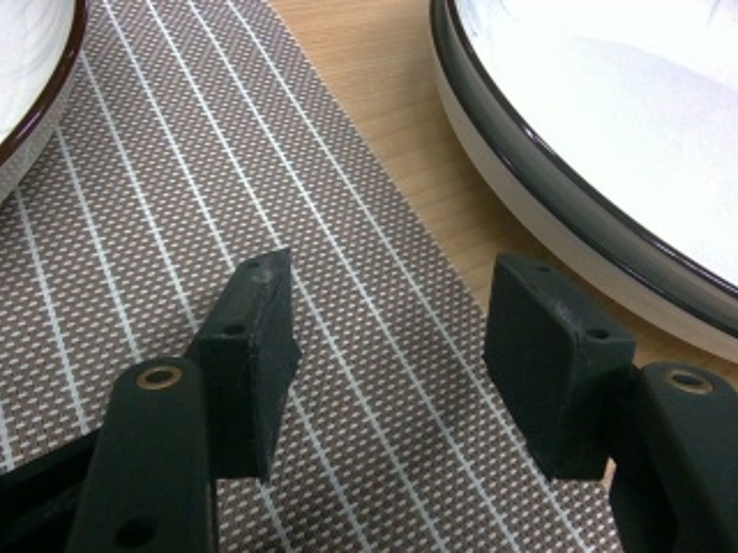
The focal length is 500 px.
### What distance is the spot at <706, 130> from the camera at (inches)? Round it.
7 in from the camera.

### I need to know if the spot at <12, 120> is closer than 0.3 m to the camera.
Yep.

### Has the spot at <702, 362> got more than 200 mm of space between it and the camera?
Nope.

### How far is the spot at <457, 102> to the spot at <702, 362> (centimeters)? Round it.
~9 cm

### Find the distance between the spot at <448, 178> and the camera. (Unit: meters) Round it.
It's about 0.15 m away.

